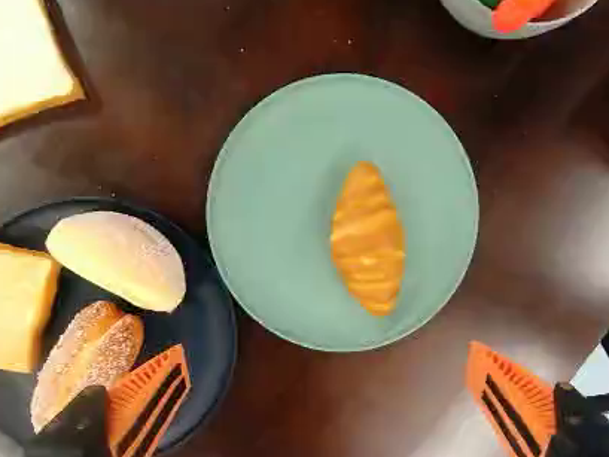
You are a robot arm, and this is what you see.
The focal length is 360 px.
the golden croissant maximum length: 137 mm.
the black plate at (x=218, y=384)–the green plate at (x=268, y=274) distance: 121 mm.
required jaw opening for the pale bun: 63 mm.
Euclidean distance the golden croissant to the scored roll: 262 mm.
width across the golden croissant: 66 mm.
camera range to the pale bun: 283 mm.
front-most of the scored roll, the black plate at (x=218, y=384): The scored roll.
